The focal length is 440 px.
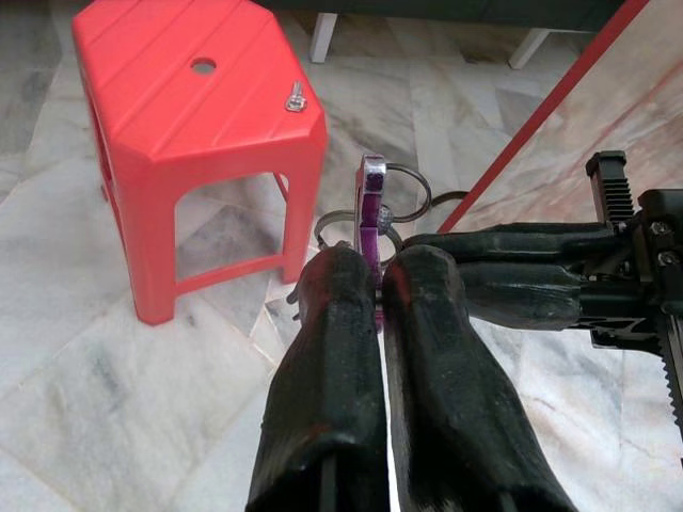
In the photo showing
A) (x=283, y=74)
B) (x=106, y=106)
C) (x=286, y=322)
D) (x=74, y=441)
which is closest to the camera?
(x=106, y=106)

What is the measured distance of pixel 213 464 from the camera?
2.433ft

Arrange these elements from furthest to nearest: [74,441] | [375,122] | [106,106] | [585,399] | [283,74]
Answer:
[375,122] → [585,399] → [74,441] → [283,74] → [106,106]

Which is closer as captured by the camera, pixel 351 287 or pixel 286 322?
pixel 351 287

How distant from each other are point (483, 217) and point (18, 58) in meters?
1.087

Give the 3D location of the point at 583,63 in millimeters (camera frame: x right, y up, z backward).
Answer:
(246, 198, -446)

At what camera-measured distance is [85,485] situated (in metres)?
0.682

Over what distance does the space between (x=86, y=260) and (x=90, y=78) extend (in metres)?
0.448

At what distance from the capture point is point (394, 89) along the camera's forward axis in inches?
50.56

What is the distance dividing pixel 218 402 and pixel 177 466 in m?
0.119

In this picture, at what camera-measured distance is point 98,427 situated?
2.364 ft

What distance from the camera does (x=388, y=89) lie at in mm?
1277

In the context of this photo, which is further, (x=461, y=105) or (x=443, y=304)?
(x=461, y=105)

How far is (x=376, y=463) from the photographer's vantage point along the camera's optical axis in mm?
61

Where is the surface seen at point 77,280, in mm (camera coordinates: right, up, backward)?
(-511, -49, -815)

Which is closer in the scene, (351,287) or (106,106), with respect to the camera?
(351,287)

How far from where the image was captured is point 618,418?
1.012 m

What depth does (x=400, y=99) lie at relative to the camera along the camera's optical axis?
4.168 ft

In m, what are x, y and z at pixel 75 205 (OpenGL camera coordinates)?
(-0.554, 0.100, -0.878)

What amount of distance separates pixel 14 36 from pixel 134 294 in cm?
75.8

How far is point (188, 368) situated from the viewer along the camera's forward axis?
0.800 meters

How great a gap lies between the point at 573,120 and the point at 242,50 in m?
0.428

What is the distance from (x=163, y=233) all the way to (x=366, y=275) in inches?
21.98
